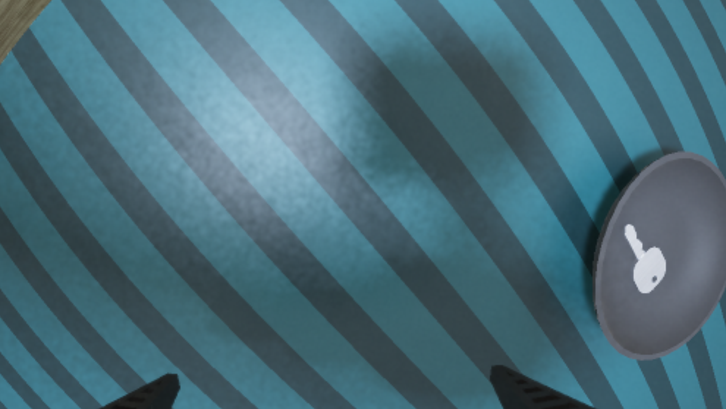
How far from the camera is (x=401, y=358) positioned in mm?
183

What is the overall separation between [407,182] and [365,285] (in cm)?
4.6

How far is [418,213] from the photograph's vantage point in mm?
173

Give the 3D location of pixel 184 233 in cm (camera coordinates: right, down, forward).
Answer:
(-7.4, 1.2, 16.6)

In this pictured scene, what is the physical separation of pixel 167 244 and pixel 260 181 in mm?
49

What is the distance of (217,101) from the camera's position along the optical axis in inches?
6.27

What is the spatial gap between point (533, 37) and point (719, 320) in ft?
0.715

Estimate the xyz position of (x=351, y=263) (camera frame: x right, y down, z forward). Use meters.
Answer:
(-0.005, 0.024, 0.174)

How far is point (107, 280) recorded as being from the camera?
0.166m

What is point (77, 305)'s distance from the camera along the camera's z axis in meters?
0.166

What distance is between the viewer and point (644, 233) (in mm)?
180

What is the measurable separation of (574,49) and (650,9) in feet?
0.195

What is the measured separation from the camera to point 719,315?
20.0cm

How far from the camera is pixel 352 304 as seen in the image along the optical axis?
0.177 metres
